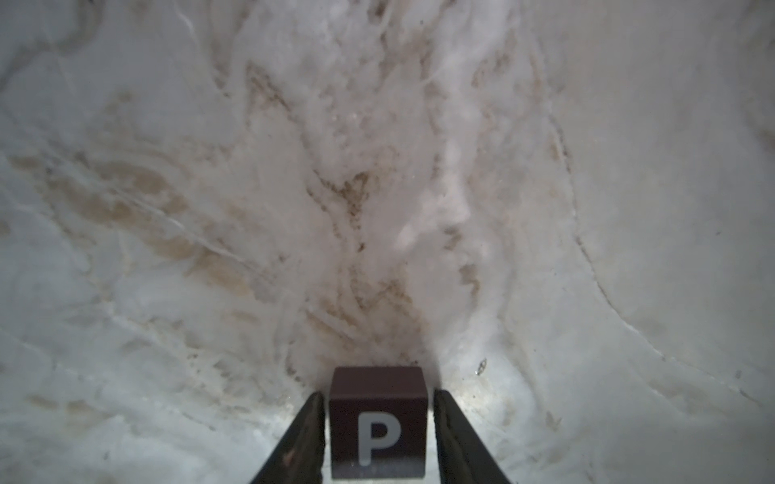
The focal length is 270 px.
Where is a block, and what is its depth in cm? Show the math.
Pixel: (378, 399)
Endpoints: (330, 422), (426, 422)
Size in pixels = 426 − 330 = 96 px
True size ≈ 2.8 cm
Depth = focal length × true size / size in pixels = 270 × 2.8 / 96 = 7.9 cm
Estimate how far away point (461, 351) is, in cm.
9.2
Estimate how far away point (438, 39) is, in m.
0.07
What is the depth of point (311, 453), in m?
0.07
